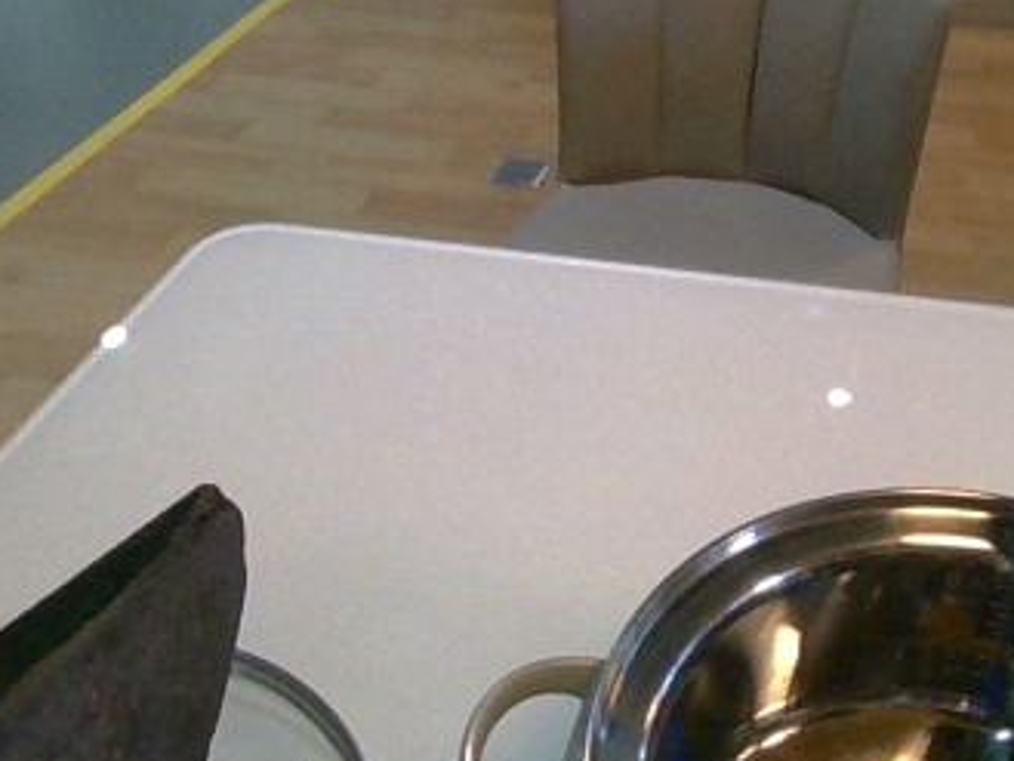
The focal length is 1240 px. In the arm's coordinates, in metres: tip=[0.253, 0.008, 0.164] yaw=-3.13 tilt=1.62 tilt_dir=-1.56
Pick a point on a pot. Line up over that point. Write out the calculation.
Pot: pixel (919, 744)
Going straight down, the gripper lands: below the image
Error right in the image ≈ 0.101 m
Error up in the image ≈ 0.229 m
Image right, in the arm's axes = (cos(yaw), sin(yaw)) = (cos(-3.13), sin(-3.13)) = (-1.000, -0.012)
Image up, in the arm's axes = (-sin(yaw), cos(yaw)) = (0.012, -1.000)
Move = error right × image right + error up × image up = 0.101 × (-1.000, -0.012) + 0.229 × (0.012, -1.000) = (-0.098, -0.230) m
Target = tip + move = (0.253, 0.008) + (-0.098, -0.230) = (0.155, -0.222) m
Distance to move = √((-0.098)² + (-0.230)²) = 0.250 m
Lined up before the move (within 0.02 m)? 0.250 ≥ 0.02, so no
